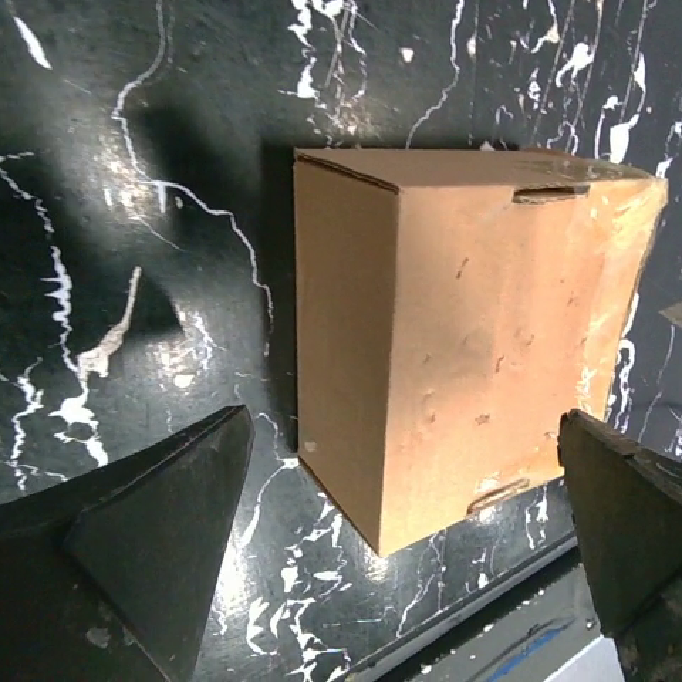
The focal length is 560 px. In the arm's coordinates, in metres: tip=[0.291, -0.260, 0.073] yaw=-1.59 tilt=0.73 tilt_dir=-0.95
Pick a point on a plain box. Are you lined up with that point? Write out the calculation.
Plain box: pixel (468, 277)
Going straight down, the gripper lands at: (398, 415)
Gap right in the image ≈ 0.021 m
Gap up in the image ≈ 0.035 m
Image right, in the arm's axes = (cos(yaw), sin(yaw)) = (cos(-1.59), sin(-1.59)) = (-0.019, -1.000)
Image up, in the arm's axes = (-sin(yaw), cos(yaw)) = (1.000, -0.019)
Move = gap right × image right + gap up × image up = 0.021 × (-0.019, -1.000) + 0.035 × (1.000, -0.019) = (0.035, -0.022) m
Target = tip + move = (0.291, -0.260) + (0.035, -0.022) = (0.326, -0.282) m
Length of the move = √(0.035² + (-0.022)²) = 0.041 m
Lined up (within 0.02 m)? 0.041 ≥ 0.02, so no
